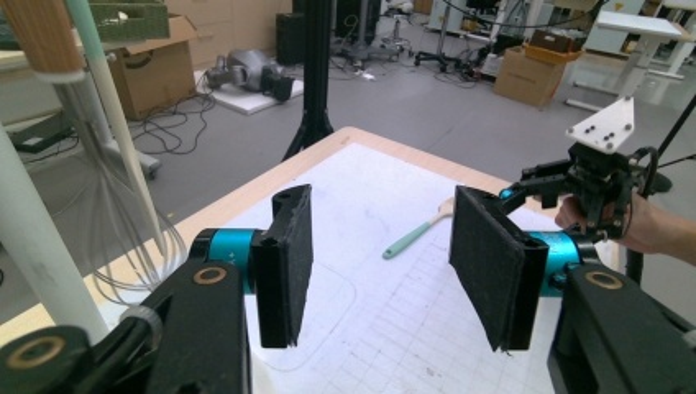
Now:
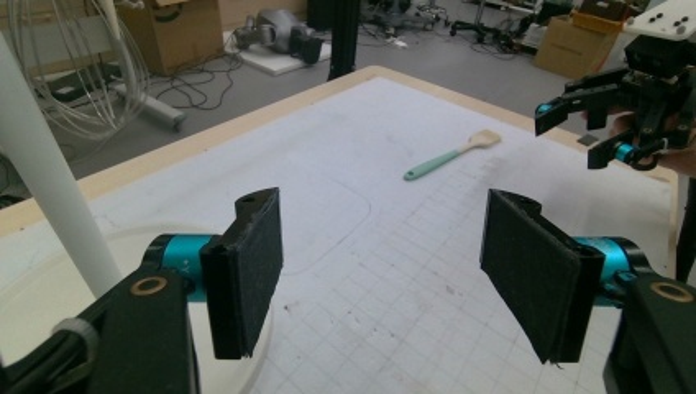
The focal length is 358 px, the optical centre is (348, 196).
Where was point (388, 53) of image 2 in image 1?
[357, 86]
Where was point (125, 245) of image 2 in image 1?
hidden
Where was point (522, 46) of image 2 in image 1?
[482, 74]
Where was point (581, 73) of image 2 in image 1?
[537, 99]
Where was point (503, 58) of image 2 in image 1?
[465, 86]
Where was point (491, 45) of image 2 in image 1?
[453, 74]
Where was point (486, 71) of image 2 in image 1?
[450, 100]
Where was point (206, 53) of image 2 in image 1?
[177, 95]
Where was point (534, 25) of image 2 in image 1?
[491, 55]
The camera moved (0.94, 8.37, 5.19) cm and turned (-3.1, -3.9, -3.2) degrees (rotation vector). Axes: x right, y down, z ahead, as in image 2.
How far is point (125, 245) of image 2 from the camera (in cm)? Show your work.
Same point in image 1: hidden, so can't triangulate
Depth ≈ 31.2 cm
